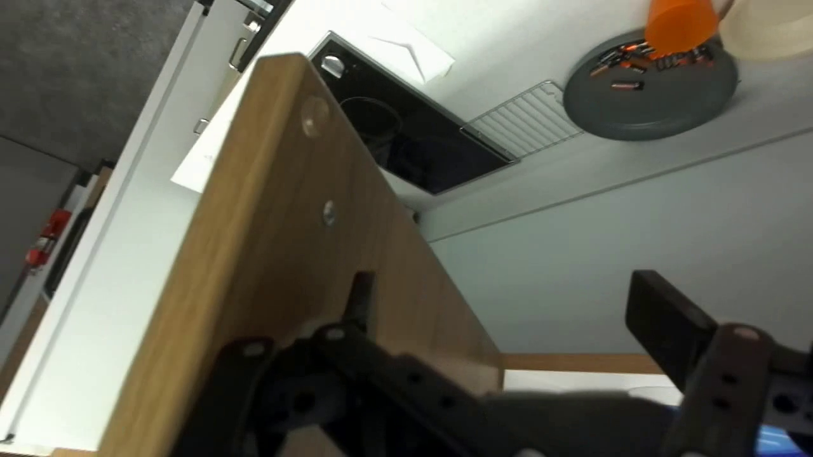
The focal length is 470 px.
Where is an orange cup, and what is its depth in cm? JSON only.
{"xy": [680, 26], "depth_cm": 60.8}
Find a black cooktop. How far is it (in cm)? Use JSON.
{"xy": [438, 143], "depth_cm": 106.4}
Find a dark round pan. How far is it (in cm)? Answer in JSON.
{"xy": [635, 120], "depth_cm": 82.2}
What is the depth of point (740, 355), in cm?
10.4
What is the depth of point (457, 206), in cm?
128.3
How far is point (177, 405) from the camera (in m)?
0.096
